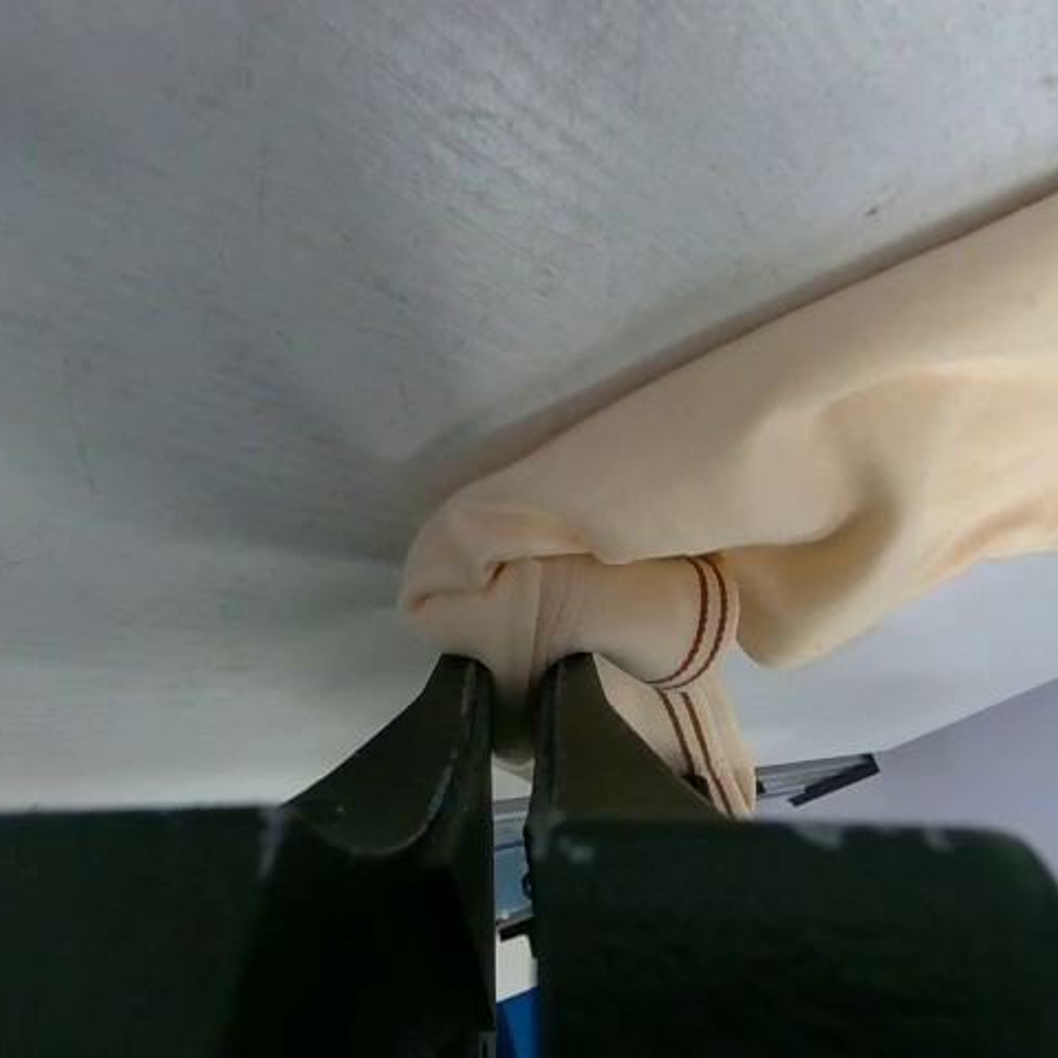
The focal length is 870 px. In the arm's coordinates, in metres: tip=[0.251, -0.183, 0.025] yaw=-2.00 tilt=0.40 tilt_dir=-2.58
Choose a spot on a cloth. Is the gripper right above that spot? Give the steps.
Cloth: pixel (1048, 384)
Where the gripper would land: (507, 563)
Gap right in the image ≈ 0.082 m
Gap up in the image ≈ 0.037 m
Image right, in the arm's axes = (cos(yaw), sin(yaw)) = (cos(-2.00), sin(-2.00)) = (-0.416, -0.909)
Image up, in the arm's axes = (-sin(yaw), cos(yaw)) = (0.909, -0.416)
Move = gap right × image right + gap up × image up = 0.082 × (-0.416, -0.909) + 0.037 × (0.909, -0.416) = (0.000, -0.090) m
Target = tip + move = (0.251, -0.183) + (0.000, -0.090) = (0.251, -0.273) m
Distance to move = √(0.000² + (-0.090)²) = 0.090 m
Lined up (within 0.02 m)? 0.090 ≥ 0.02, so no
